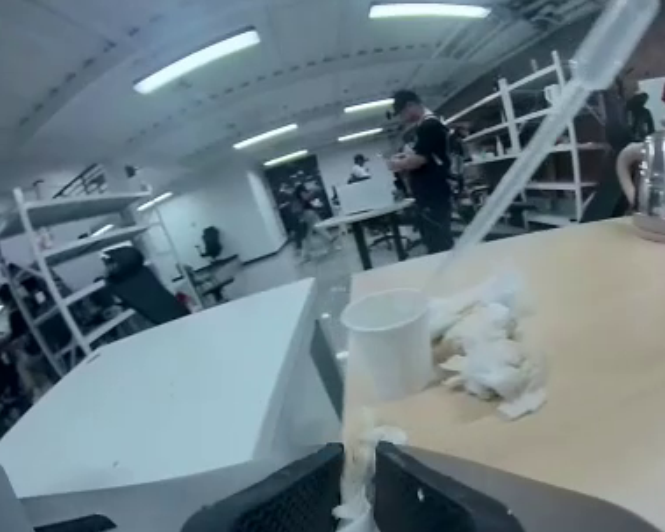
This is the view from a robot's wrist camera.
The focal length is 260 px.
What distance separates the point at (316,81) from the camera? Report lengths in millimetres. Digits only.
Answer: 4100
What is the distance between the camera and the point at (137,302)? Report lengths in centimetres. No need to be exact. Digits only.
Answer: 123
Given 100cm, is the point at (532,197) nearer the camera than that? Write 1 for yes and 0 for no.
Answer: 0
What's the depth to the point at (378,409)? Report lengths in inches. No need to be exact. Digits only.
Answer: 8
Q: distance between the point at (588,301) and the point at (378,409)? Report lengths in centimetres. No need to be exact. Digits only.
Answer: 27
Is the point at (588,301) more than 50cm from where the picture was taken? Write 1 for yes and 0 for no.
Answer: 0
